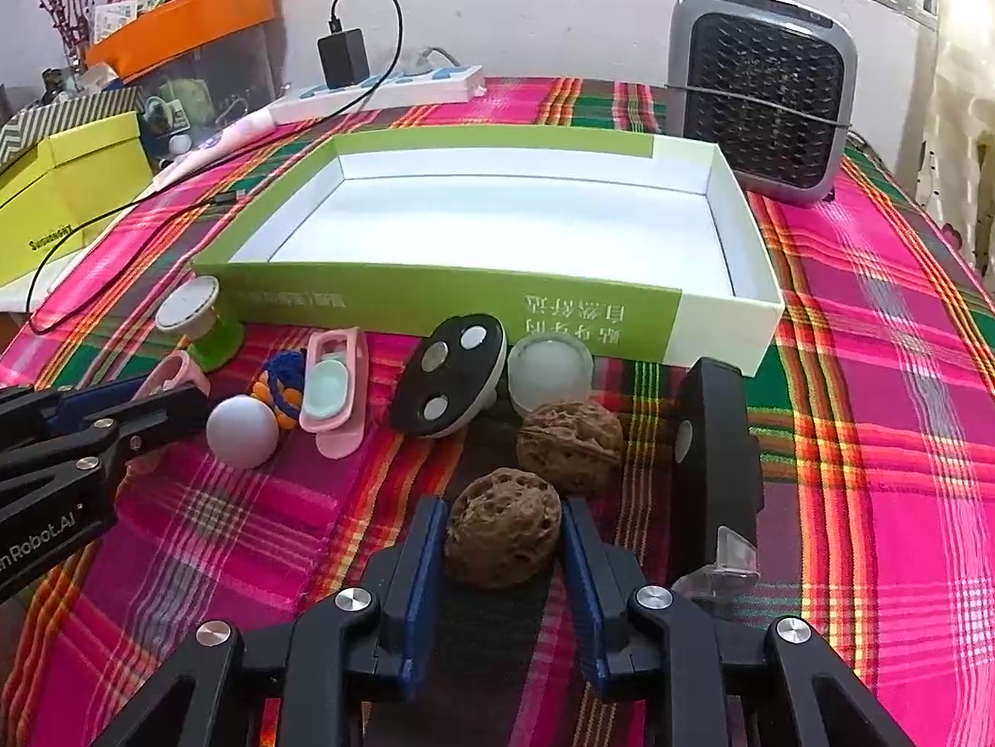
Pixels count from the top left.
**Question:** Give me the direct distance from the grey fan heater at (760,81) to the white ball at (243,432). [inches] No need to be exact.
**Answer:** They're about 12 inches apart.

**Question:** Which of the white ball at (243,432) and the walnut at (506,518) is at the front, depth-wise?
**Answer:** I'd say the walnut.

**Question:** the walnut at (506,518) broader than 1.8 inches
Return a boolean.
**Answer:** false

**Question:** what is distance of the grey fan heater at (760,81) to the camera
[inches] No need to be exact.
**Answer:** The grey fan heater at (760,81) sits about 8 inches away.

